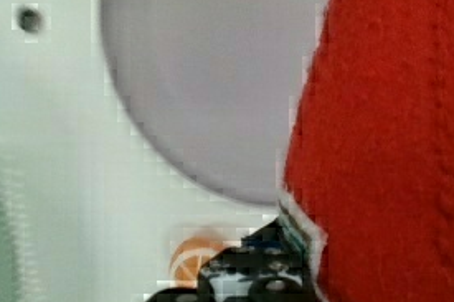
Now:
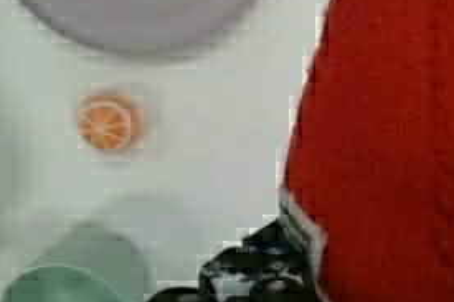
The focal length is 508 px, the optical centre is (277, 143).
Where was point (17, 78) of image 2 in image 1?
out of view
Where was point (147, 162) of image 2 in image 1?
out of view
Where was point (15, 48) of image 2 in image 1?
out of view
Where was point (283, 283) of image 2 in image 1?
on the gripper
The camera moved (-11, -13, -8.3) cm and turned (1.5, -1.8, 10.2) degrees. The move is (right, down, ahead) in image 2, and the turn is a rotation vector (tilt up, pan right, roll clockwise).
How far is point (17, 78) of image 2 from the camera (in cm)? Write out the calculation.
Same point in image 1: out of view, so can't triangulate
Depth ≈ 46.1 cm
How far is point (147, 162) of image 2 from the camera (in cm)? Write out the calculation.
Same point in image 1: out of view, so can't triangulate
Depth ≈ 45.4 cm
